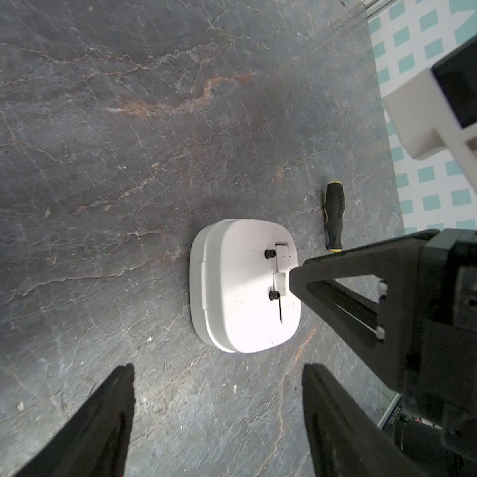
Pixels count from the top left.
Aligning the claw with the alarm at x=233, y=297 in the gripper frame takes 13 mm right and 31 mm down.
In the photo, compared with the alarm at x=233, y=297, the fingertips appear lower.
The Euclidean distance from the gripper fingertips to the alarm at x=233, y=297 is 87 mm.
